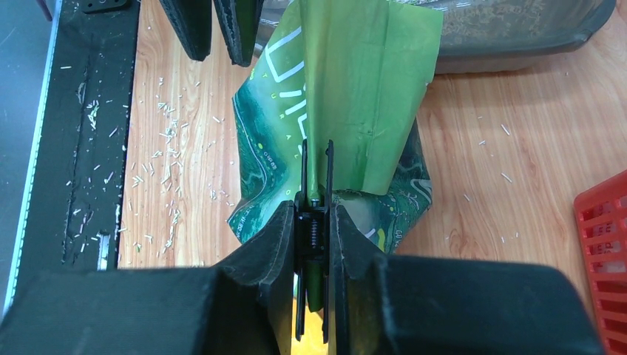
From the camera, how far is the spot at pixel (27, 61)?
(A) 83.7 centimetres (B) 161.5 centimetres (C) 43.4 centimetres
(C)
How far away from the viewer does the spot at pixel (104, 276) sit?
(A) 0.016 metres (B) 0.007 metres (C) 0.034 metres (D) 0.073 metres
(C)
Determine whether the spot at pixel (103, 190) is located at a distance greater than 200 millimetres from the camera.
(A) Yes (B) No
(A)
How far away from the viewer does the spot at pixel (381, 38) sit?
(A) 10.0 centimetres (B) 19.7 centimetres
(B)
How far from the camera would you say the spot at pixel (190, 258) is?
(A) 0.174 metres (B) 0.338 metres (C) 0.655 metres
(B)
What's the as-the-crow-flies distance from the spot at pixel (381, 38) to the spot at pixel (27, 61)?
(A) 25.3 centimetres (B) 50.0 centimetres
(B)
